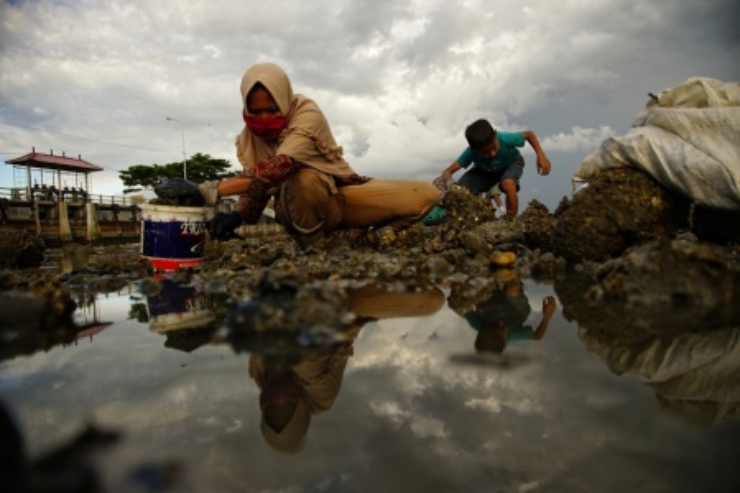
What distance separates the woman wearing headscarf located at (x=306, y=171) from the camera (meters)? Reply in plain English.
Approximately 2.02 m.
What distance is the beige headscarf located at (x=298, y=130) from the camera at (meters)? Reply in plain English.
It's about 1.97 m away.
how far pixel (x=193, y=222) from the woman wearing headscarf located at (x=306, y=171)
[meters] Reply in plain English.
Around 0.46 m.
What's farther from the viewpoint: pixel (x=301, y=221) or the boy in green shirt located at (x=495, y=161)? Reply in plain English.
My answer is the boy in green shirt located at (x=495, y=161).
